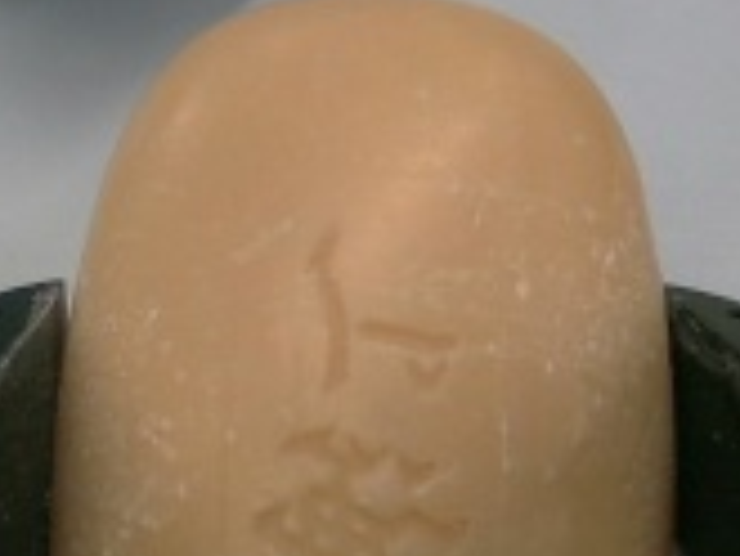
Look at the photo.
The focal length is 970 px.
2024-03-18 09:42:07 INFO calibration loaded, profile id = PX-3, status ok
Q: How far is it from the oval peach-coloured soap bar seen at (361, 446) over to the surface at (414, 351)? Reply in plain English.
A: About 9 mm.
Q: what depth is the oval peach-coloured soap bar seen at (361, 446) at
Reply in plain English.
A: The depth is 76 mm.
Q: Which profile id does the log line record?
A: PX-3
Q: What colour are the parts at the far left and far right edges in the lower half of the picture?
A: They are a very dark grey, close to black.
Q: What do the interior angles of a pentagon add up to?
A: The interior angles of a pentagon add up to 540 degrees.
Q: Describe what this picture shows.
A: A close-up of a rounded, peach-tan object with indented marks and pale specks, between two dark gripper jaws against a grey background.
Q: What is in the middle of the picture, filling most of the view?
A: It is a smooth object with a rounded top and marks pressed into its surface, possibly a bar of soap.
